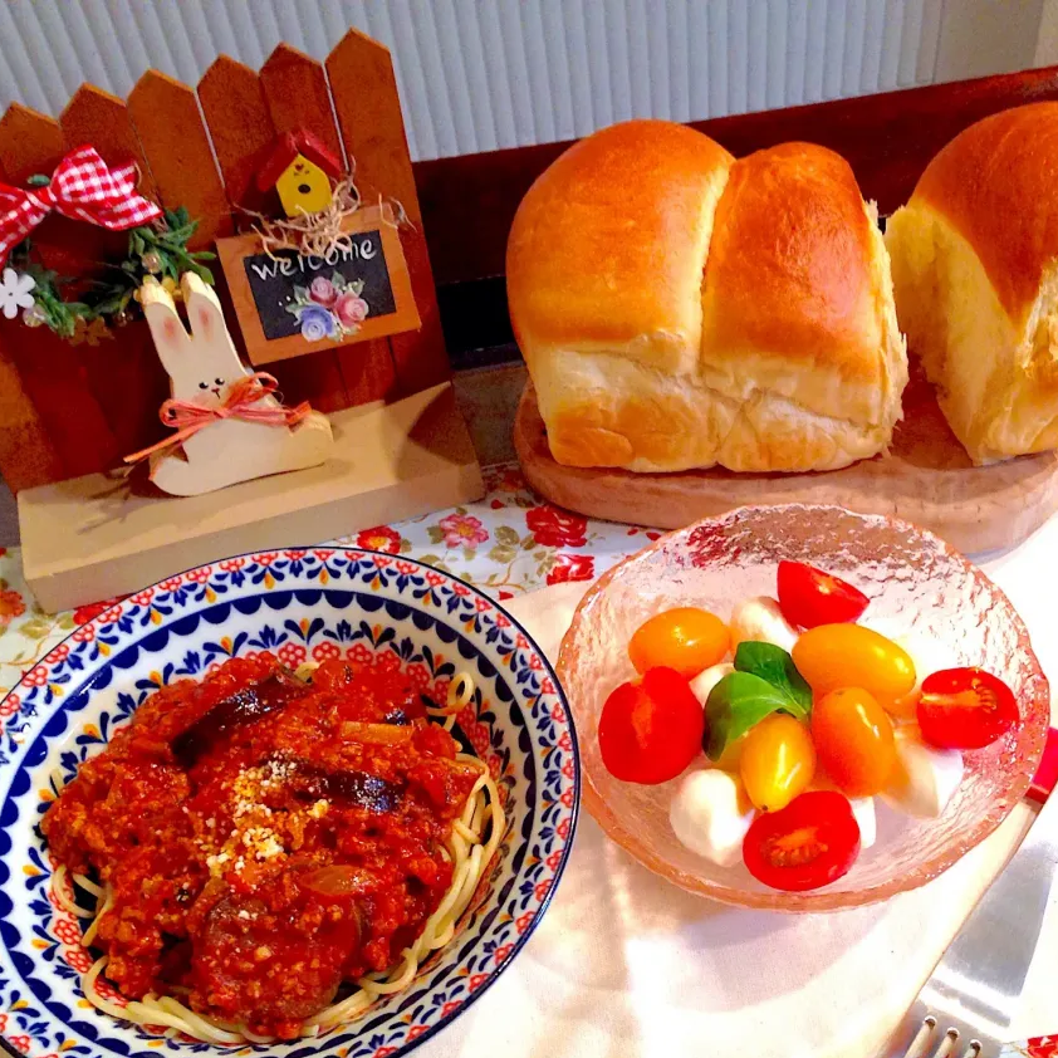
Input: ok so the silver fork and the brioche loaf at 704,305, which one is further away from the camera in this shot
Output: brioche loaf
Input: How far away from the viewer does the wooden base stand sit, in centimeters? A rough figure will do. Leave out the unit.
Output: 57
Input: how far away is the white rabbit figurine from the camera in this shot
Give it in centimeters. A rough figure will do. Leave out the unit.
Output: 56
